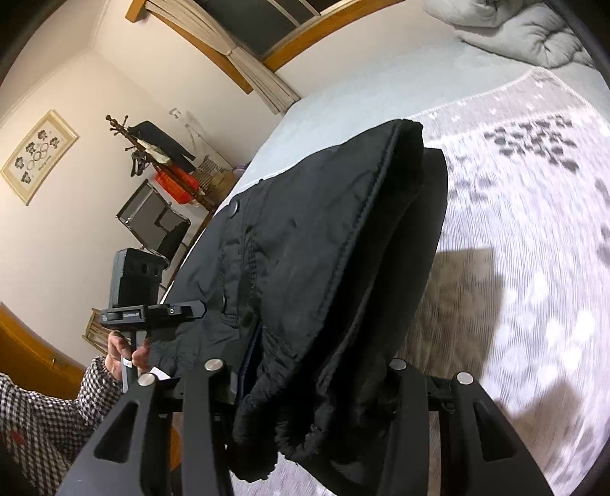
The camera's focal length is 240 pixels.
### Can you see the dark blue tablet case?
no

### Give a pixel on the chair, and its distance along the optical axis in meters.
(156, 225), 1.62 meters

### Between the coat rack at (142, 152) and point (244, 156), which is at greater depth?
point (244, 156)

